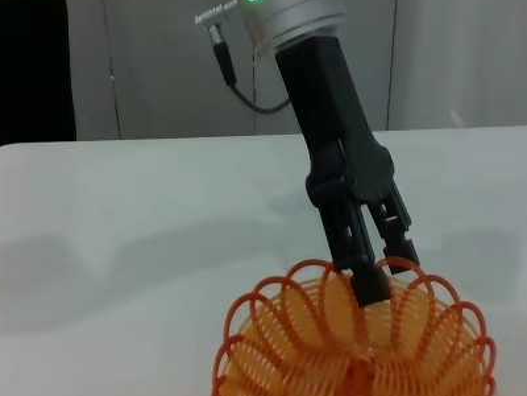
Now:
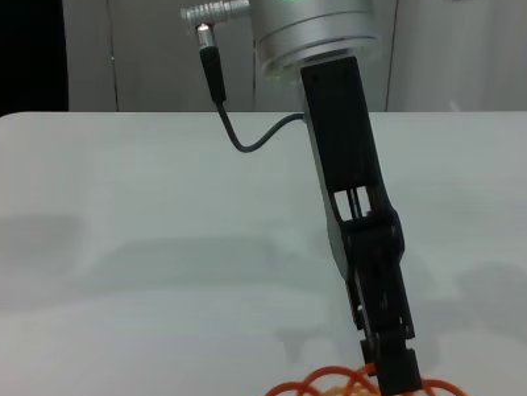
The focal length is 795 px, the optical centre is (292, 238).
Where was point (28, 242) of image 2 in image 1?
[20, 276]
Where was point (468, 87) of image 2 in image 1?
[467, 102]
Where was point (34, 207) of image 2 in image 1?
[27, 240]
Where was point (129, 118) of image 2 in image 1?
[124, 145]
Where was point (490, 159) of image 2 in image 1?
[488, 177]
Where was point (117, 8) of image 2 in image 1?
[116, 31]
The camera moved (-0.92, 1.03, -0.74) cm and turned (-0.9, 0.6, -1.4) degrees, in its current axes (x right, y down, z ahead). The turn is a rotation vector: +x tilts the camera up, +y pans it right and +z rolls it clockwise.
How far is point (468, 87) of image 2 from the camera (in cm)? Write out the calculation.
Match in image 1: (467, 102)
Lens distortion: small
With the camera's turn undone = (467, 102) rotated by (0.9, -0.6, 1.4) degrees = (462, 94)
Disparity in y = 94 − 87 = 7 px, too small to triangulate
Estimated depth ≈ 127.6 cm
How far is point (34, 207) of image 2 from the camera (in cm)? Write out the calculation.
Match in image 1: (27, 240)
Lens distortion: small
With the camera's turn undone = (27, 240) rotated by (0.9, -0.6, 1.4) degrees = (18, 221)
Disparity in x = 18 − 34 = -16 px
Pixels from centre = 18 − 292 = -274 px
Depth = (focal length × move right − pixels from centre × move ahead) ÷ disparity = (795 × (-0.92) − (-274) × (-0.74)) ÷ (-16) = (-731.4 − 202.76) ÷ (-16) = -934.16 ÷ (-16) = 58.4 cm
